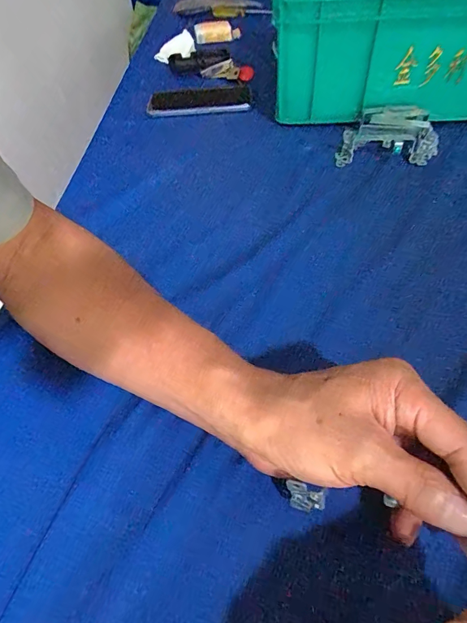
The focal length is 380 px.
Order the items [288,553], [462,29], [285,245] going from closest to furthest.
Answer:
[288,553] → [462,29] → [285,245]

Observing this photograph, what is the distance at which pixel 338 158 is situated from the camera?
0.488m

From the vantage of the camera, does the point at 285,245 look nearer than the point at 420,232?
No

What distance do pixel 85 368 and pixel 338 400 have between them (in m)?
0.186

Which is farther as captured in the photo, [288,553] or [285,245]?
[285,245]

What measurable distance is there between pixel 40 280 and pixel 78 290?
34 millimetres

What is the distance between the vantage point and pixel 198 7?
99.1 cm

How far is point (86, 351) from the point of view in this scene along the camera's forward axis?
0.270m

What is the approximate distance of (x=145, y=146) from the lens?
0.785 meters

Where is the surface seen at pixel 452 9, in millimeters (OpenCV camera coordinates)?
(210, -291, 367)

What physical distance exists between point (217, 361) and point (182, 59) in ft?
2.365

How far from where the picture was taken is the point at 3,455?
0.281 metres

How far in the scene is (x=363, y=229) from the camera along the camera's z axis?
0.550m

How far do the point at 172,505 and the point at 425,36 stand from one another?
1.761 ft

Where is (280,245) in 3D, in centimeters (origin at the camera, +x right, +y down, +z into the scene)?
(8.4, -11.8, 68.4)

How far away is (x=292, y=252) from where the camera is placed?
0.701 meters

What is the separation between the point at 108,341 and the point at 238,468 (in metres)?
0.121

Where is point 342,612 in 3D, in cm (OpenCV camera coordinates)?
(6.1, 16.7, 21.1)

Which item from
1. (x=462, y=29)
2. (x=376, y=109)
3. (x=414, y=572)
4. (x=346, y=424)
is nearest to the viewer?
(x=346, y=424)

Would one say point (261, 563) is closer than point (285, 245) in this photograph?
Yes

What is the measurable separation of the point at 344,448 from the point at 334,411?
0.017 m

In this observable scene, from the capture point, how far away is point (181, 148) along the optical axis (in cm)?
71.6

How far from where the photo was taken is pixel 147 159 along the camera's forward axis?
30.86 inches
